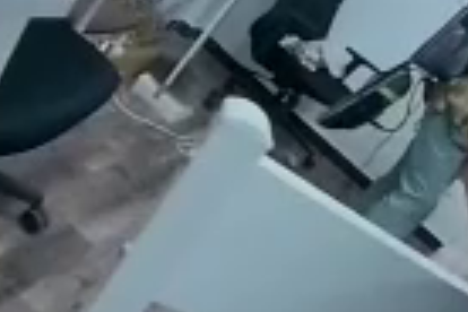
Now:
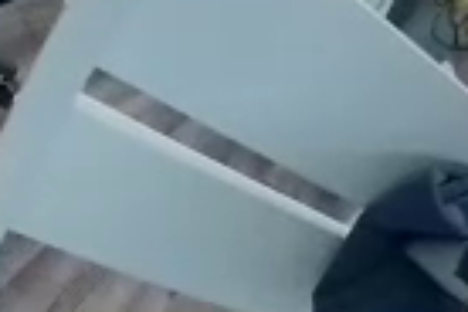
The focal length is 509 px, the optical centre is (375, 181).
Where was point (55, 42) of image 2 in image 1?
[119, 280]
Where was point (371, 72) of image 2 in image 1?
[395, 293]
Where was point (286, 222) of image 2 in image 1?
out of view
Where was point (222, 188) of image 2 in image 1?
out of view
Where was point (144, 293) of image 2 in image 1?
out of view
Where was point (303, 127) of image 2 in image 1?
out of view
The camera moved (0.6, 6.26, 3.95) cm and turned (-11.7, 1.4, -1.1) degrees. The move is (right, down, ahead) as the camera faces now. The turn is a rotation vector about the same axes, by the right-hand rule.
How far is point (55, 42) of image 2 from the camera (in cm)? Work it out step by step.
In image 1: (119, 280)
Lens distortion: too large to triangulate
Estimated depth ≈ 21.0 cm
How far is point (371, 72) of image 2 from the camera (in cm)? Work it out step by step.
In image 1: (395, 293)
Lens distortion: small
Without the rotation = (395, 293) rotated by (11.7, -1.4, 1.1) degrees = (381, 188)
Parallax in y = 188 − 72 = 116 px
Pixels from centre = 188 − 181 = 7 px
Depth = (focal length × move down − pixels from centre × move ahead) ÷ parallax = (509 × 6.26 − 7 × 3.95) ÷ 116 = (3186.34 − 27.65) ÷ 116 = 3158.69 ÷ 116 = 27.2 cm
